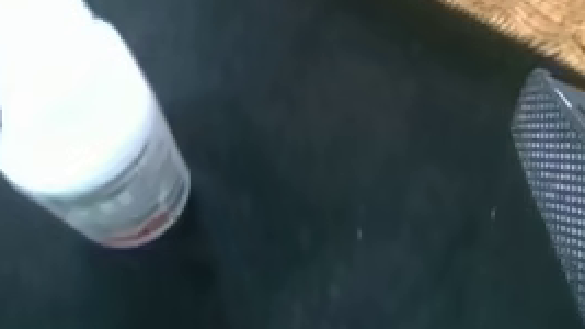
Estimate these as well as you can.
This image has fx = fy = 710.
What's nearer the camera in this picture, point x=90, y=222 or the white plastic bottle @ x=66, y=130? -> Looking at point x=90, y=222 and the white plastic bottle @ x=66, y=130, what sits nearer the lens is the white plastic bottle @ x=66, y=130.
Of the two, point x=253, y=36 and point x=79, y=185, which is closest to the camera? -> Comparing point x=253, y=36 and point x=79, y=185, the smaller distance from the camera belongs to point x=79, y=185.
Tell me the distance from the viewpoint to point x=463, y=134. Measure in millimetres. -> In camera coordinates, point x=463, y=134 has a depth of 317 millimeters.
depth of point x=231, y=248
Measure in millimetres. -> Point x=231, y=248 has a depth from the camera of 302 millimeters.
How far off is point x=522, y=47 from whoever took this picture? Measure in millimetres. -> Point x=522, y=47 is at a depth of 328 millimeters.
